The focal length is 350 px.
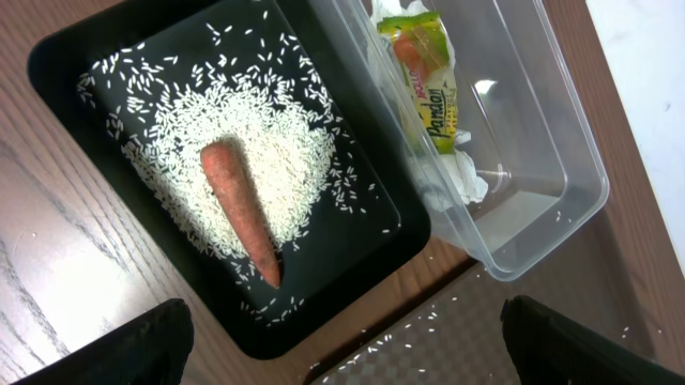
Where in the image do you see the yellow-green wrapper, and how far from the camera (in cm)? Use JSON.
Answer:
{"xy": [435, 87], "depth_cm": 29.0}

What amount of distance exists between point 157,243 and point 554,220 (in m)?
0.318

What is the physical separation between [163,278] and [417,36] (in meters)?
0.292

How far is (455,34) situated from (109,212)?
0.333m

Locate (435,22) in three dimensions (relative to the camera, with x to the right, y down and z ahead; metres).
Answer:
(0.076, -0.144, 0.293)

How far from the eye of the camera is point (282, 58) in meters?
0.291

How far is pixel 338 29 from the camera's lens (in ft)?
0.813

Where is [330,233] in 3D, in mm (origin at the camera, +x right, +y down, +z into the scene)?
(-13, 37, 316)

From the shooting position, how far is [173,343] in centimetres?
8.6

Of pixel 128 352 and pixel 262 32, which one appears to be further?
pixel 262 32

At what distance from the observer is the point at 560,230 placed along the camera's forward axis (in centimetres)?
27.7

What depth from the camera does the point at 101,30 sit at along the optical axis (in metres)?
0.235

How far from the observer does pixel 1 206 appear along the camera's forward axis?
24.7 centimetres

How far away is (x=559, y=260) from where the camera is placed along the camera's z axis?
398 mm

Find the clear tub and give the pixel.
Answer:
(557, 139)

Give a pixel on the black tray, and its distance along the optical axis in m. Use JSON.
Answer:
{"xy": [64, 64], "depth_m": 0.238}

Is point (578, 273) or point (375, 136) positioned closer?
point (375, 136)

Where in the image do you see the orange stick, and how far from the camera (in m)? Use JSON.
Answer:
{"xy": [241, 209], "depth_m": 0.268}

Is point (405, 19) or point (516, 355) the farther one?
point (405, 19)

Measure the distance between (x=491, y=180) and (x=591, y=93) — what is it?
167mm

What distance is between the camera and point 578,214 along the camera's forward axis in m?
0.281
